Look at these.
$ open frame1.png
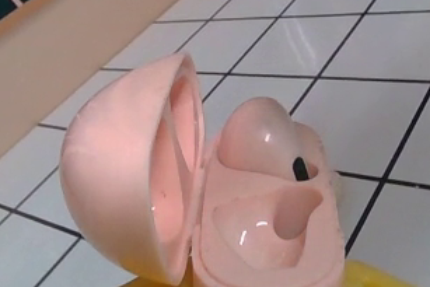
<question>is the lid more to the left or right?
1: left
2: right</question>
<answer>1</answer>
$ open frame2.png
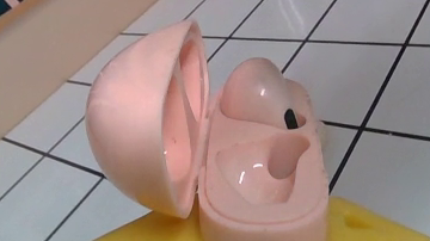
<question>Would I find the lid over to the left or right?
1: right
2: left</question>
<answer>2</answer>
